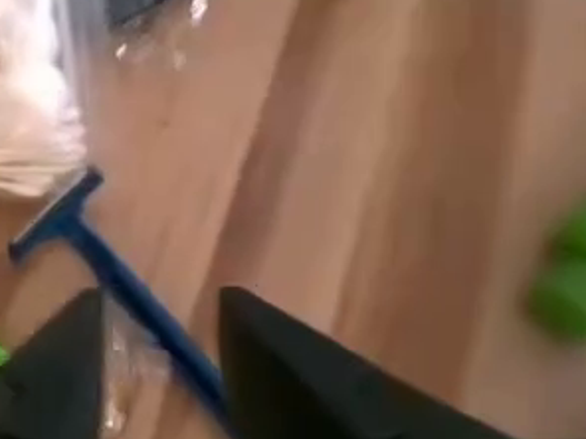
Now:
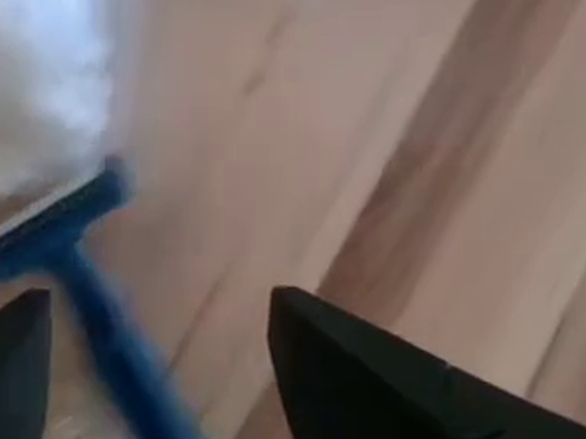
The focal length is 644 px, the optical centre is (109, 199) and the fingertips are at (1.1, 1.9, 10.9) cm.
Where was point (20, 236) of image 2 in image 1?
[48, 217]
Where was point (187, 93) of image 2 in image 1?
[127, 131]
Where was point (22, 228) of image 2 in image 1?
[49, 213]
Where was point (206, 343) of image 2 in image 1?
[165, 265]
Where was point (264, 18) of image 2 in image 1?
[161, 90]
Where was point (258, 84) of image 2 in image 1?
[165, 125]
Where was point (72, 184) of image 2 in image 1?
[73, 184]
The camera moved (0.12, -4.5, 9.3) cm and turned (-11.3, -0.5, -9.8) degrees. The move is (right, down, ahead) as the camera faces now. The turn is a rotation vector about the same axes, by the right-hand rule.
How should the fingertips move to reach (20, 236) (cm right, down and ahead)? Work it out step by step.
Same point in image 1: (48, 217)
Lens distortion: small
With the camera's turn undone = (48, 217) rotated by (11.3, 0.5, 9.8) degrees = (62, 79)
Parallax in y = 79 - 236 = -157 px
Pixels from centre = 79 - 199 = -120 px
Depth = (focal length × move down - pixels from centre × move ahead) / parallax = (644 × (-4.5) - (-120) × 9.3) / (-157) = (-2898 - (-1116)) / (-157) = -1782 / (-157) = 11.4 cm
Right of the camera = (x - centre x) × depth / focal length = (20 - 109) × 11.4 / 644 = -1.6 cm
Down from the camera = (y - centre y) × depth / focal length = (236 - 199) × 11.4 / 644 = 0.7 cm
From the fingertips = (right, down, depth) - fingertips = (-1.6, 0.7, 11.4) - (1.1, 1.9, 10.9) = (-2.7, -1.2, 0.5) cm
Between the fingers? maybe
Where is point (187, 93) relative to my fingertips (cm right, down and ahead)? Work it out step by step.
Same point in image 1: (127, 131)
Lens distortion: small
With the camera's turn undone = (127, 131) rotated by (11.3, 0.5, 9.8) degrees = (156, 3)
Parallax in y = 3 - 93 = -90 px
Pixels from centre = 3 - 199 = -196 px
Depth = (focal length × move down - pixels from centre × move ahead) / parallax = (644 × (-4.5) - (-196) × 9.3) / (-90) = (-2898 - (-1822.8)) / (-90) = -1075.2 / (-90) = 11.9 cm
Right of the camera = (x - centre x) × depth / focal length = (187 - 109) × 11.9 / 644 = 1.4 cm
Down from the camera = (y - centre y) × depth / focal length = (93 - 199) × 11.9 / 644 = -2.0 cm
From the fingertips = (right, down, depth) - fingertips = (1.4, -2.0, 11.9) - (1.1, 1.9, 10.9) = (0.3, -3.9, 1.0) cm
Between the fingers? no
